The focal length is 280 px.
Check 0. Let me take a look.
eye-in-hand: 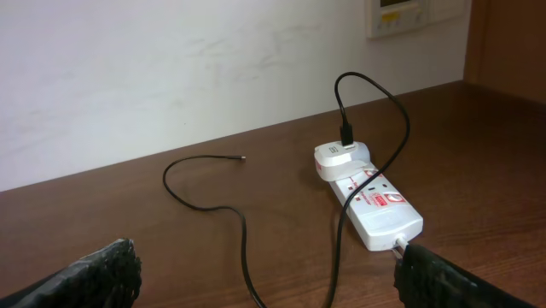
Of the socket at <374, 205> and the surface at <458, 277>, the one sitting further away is the socket at <374, 205>.
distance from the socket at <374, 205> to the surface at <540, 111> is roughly 41 centimetres
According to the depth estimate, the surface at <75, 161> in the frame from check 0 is 60 centimetres from the camera.
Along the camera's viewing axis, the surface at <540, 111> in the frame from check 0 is 47 centimetres out.
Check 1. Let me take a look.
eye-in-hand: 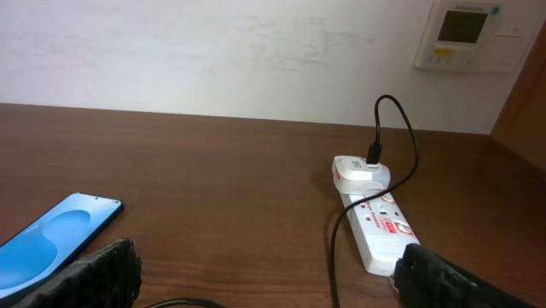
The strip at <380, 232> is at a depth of 31 centimetres.
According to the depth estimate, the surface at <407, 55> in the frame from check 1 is 56 centimetres from the camera.
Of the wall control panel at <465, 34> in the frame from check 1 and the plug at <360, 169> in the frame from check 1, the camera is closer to the plug.
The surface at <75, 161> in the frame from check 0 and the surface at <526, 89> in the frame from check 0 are 93 centimetres apart.
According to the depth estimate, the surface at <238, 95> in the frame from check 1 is 60 centimetres from the camera.
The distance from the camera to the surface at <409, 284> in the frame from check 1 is 9 centimetres.
